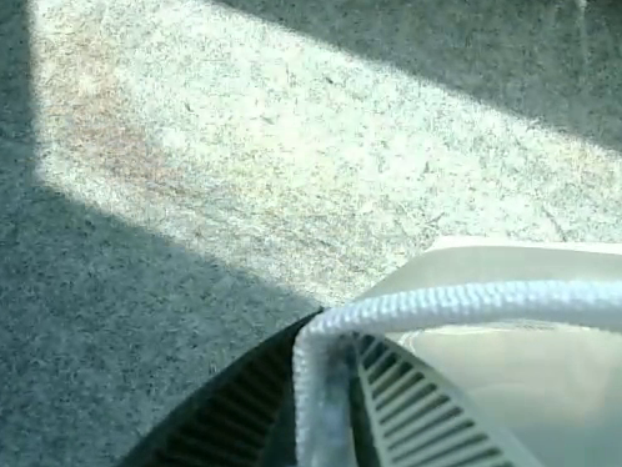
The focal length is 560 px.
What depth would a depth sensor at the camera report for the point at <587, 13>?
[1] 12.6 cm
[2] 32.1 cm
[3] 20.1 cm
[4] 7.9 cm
2
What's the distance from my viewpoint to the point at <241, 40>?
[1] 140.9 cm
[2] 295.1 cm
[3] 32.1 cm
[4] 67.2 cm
3
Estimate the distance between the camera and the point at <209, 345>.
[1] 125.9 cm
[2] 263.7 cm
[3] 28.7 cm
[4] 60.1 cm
3
